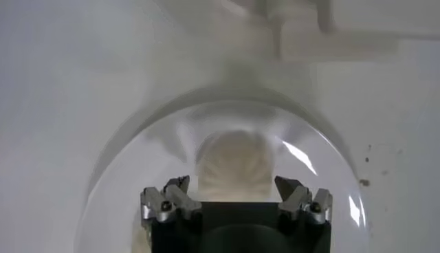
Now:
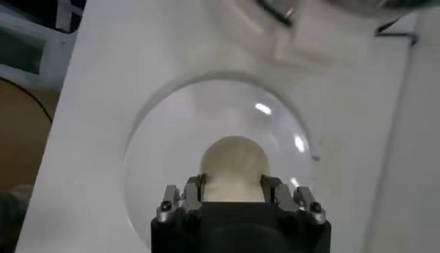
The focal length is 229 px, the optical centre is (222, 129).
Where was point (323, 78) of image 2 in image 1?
[355, 64]
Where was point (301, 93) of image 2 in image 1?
[326, 93]
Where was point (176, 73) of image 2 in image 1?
[135, 105]
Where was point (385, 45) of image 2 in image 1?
out of view
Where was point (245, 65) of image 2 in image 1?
[235, 70]
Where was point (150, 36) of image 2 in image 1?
[85, 58]
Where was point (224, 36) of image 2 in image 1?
[196, 33]
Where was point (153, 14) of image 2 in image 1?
[83, 25]
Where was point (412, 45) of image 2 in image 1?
out of view
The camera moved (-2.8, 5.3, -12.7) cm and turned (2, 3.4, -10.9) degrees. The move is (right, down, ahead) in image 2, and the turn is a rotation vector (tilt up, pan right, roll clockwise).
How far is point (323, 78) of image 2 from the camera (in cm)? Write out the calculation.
In image 1: (355, 64)
Lens distortion: small
Corrected for the turn = (355, 64) rotated by (-2, -3.4, 10.9) degrees = (345, 98)
Shift in x = 345 - 323 = 22 px
Pixels from centre = 345 - 222 = 123 px
Depth = (focal length * move right - pixels from centre * move ahead) / shift = (229 * (-2.8) - 123 * (-12.7)) / 22 = (-641.2 - (-1562.1)) / 22 = 920.9 / 22 = 41.9 cm
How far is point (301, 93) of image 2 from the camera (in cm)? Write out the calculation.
In image 1: (326, 93)
Lens distortion: small
Corrected for the turn = (326, 93) rotated by (-2, -3.4, 10.9) degrees = (314, 120)
Shift in y = 120 - 93 = 27 px
Pixels from centre = 120 - 129 = -9 px
Depth = (focal length * move down - pixels from centre * move ahead) / shift = (229 * 5.3 - (-9) * (-12.7)) / 27 = (1213.7 - 114.3) / 27 = 1099.4 / 27 = 40.7 cm
